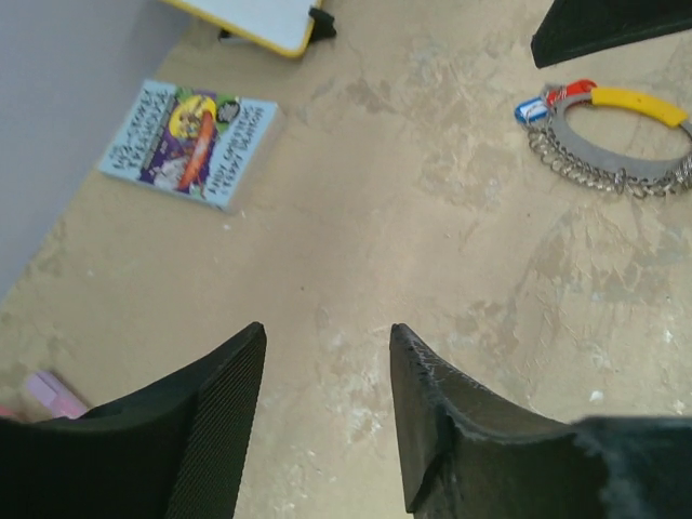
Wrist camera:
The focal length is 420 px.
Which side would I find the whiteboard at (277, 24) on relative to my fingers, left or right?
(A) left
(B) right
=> (A)
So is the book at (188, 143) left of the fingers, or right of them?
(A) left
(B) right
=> (A)
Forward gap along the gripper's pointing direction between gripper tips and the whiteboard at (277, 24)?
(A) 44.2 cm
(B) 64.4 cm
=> (A)
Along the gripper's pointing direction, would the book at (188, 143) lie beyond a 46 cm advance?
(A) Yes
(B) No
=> (B)
